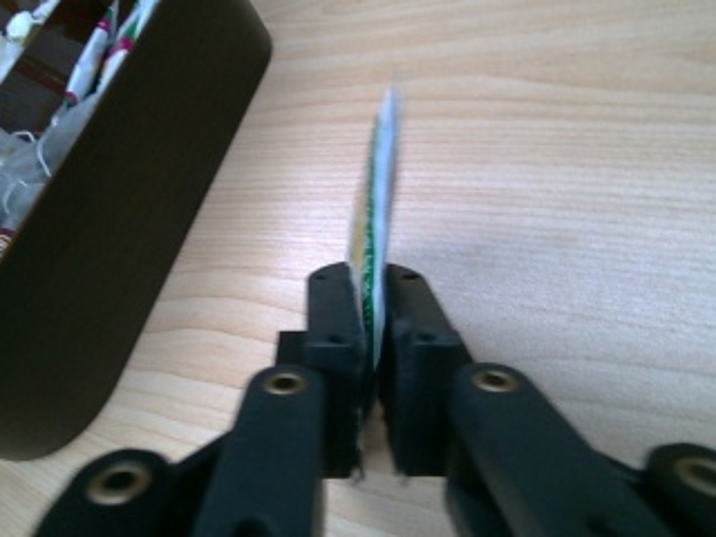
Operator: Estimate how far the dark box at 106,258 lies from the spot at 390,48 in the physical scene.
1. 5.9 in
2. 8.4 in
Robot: 1
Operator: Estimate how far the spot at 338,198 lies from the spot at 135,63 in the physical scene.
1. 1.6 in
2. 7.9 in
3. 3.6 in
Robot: 3
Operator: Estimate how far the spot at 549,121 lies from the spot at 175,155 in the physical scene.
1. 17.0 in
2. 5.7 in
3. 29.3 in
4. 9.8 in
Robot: 2
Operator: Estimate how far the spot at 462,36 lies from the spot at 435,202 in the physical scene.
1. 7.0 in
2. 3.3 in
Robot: 2
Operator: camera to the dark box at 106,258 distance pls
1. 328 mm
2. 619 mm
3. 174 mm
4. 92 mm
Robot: 3
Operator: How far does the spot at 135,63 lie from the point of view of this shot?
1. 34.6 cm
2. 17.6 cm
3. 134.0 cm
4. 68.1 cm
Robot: 2
